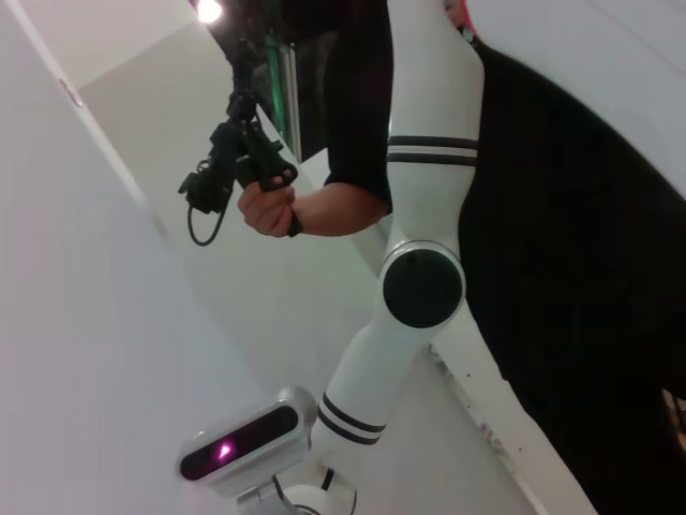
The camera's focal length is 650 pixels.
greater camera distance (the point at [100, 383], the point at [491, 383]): The point at [491, 383].
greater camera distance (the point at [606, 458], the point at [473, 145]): The point at [606, 458].
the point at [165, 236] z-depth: 82.5 cm.
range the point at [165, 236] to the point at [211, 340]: 14.5 cm.
